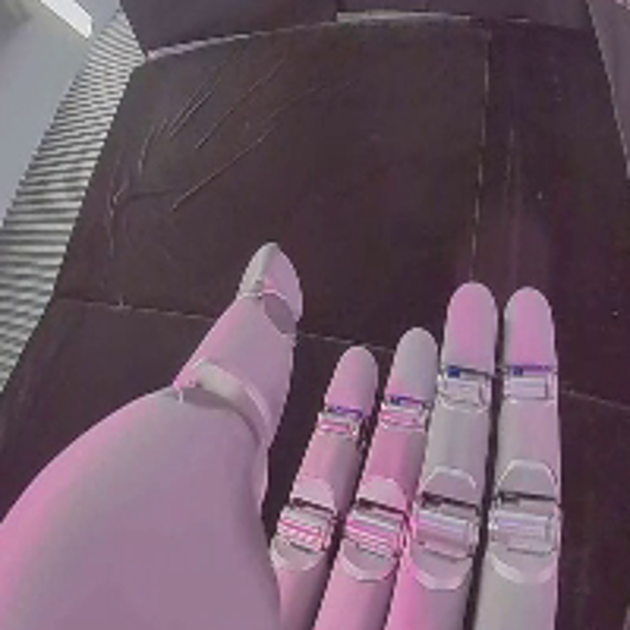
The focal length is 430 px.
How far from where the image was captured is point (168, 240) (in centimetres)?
99.7

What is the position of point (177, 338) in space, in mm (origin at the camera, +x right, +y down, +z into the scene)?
(-291, 36, 883)

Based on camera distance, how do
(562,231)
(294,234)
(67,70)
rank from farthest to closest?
(67,70) > (294,234) > (562,231)

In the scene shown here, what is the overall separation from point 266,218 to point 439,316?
409mm

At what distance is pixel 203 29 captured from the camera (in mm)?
1295

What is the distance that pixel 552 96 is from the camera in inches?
35.61

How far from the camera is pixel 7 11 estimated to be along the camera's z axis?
6.127 feet

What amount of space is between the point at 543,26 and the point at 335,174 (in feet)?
2.297

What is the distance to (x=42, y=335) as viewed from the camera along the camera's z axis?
3.275 ft

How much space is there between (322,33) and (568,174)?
0.731 m

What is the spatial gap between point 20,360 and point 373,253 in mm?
930

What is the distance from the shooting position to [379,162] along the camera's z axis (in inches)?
36.46

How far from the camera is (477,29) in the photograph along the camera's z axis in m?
1.064

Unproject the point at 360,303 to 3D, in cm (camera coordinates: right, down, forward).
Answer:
(8.4, -1.7, 80.3)

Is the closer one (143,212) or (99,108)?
(143,212)

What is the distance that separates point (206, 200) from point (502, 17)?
949 millimetres

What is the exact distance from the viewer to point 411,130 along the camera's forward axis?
0.945m

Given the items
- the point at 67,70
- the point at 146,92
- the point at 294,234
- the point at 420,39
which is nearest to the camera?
the point at 294,234

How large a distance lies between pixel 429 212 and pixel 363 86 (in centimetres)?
36.4

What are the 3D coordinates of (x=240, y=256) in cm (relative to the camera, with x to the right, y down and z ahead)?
(-15.6, -10.3, 91.8)

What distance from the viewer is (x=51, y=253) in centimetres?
119.0

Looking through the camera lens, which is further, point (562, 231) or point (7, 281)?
point (7, 281)
